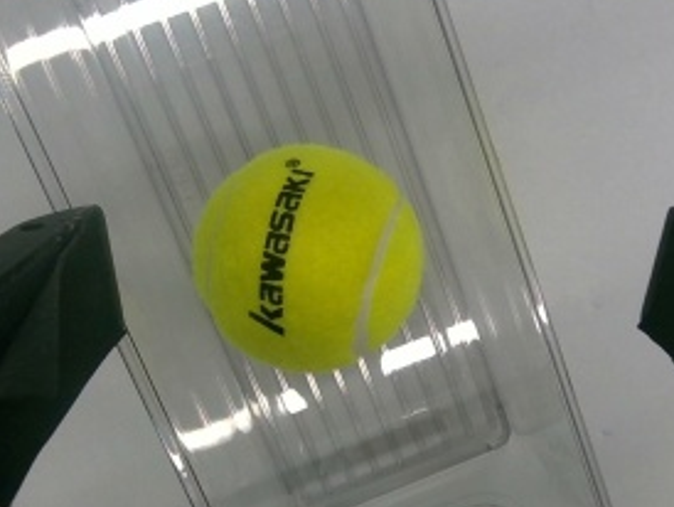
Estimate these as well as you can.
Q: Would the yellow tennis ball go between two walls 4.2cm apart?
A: no
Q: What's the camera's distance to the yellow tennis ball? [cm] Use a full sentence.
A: Looking through the camera, the yellow tennis ball is about 13.0cm away.
